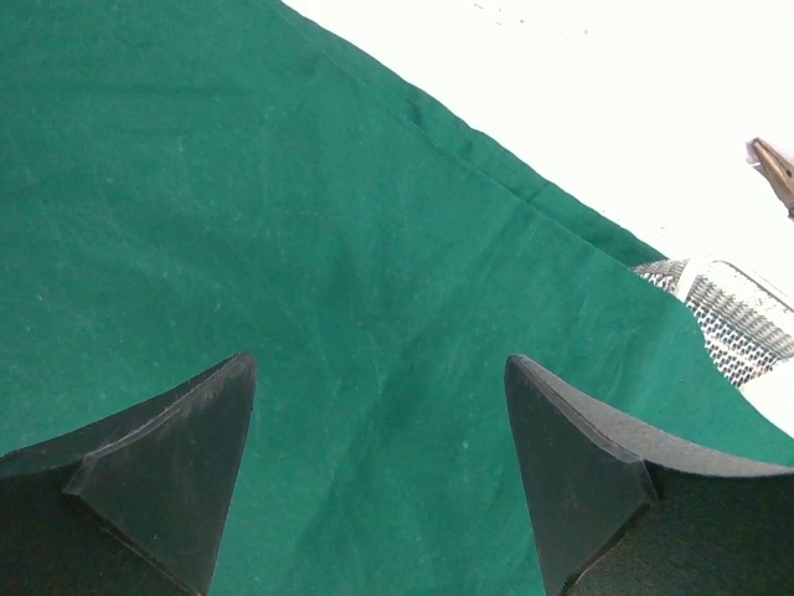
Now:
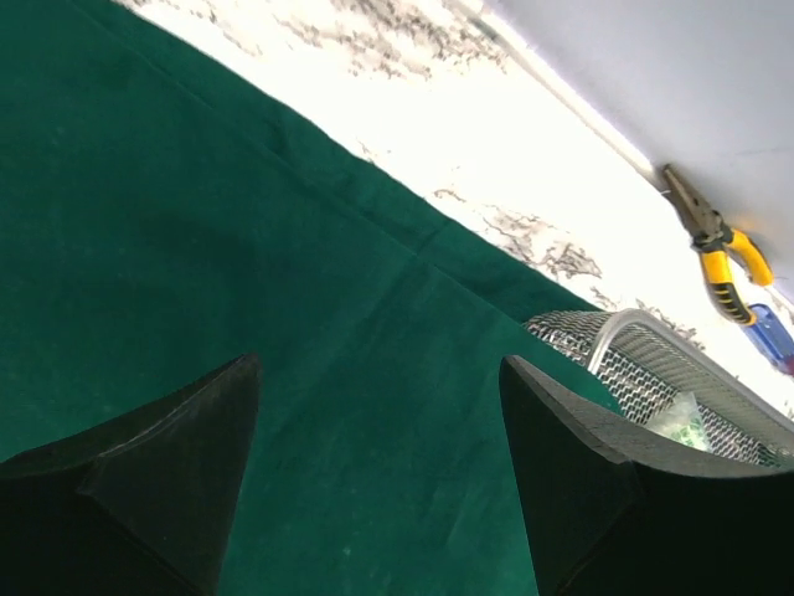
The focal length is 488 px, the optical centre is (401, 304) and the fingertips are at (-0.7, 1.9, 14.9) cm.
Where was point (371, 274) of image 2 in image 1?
[486, 219]
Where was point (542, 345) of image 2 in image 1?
[633, 275]
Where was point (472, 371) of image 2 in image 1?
[570, 297]
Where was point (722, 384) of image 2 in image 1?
out of view
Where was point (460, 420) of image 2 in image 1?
[561, 338]
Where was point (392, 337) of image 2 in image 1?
[503, 269]
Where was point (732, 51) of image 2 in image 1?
out of view
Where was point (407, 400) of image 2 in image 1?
[515, 320]
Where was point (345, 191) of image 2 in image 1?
[465, 155]
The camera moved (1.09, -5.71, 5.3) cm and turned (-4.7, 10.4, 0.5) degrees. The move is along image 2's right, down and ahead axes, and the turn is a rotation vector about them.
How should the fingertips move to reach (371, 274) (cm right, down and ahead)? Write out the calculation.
Same point in image 1: (486, 219)
Lens distortion: small
Corrected for the turn = (486, 219) rotated by (4.7, -10.4, -0.5) degrees = (396, 178)
Parallax in y = 178 - 274 = -96 px
Pixels from centre = 178 - 304 = -126 px
Depth = (focal length · move down - pixels from centre · move ahead) / parallax = (488 · (-5.71) - (-126) · 5.3) / (-96) = (-2786.48 - (-667.8)) / (-96) = -2118.68 / (-96) = 22.1 cm
Right of the camera = (x - centre x) · depth / focal length = (371 - 401) · 22.1 / 488 = -1.4 cm
Down from the camera = (y - centre y) · depth / focal length = (274 - 304) · 22.1 / 488 = -1.4 cm
From the fingertips = (right, down, depth) - fingertips = (-1.4, -1.4, 22.1) - (-0.7, 1.9, 14.9) = (-0.7, -3.3, 7.2) cm
Would closing now pinch that exact spot? no
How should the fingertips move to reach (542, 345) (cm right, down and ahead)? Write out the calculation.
Same point in image 1: (633, 275)
Lens distortion: small
Corrected for the turn = (633, 275) rotated by (4.7, -10.4, -0.5) degrees = (533, 236)
Parallax in y = 236 - 345 = -109 px
Pixels from centre = 236 - 304 = -68 px
Depth = (focal length · move down - pixels from centre · move ahead) / parallax = (488 · (-5.71) - (-68) · 5.3) / (-109) = (-2786.48 - (-360.4)) / (-109) = -2426.08 / (-109) = 22.3 cm
Right of the camera = (x - centre x) · depth / focal length = (542 - 401) · 22.3 / 488 = 6.4 cm
Down from the camera = (y - centre y) · depth / focal length = (345 - 304) · 22.3 / 488 = 1.9 cm
From the fingertips = (right, down, depth) - fingertips = (6.4, 1.9, 22.3) - (-0.7, 1.9, 14.9) = (7.1, 0.0, 7.4) cm
Would closing now pinch that exact spot? no
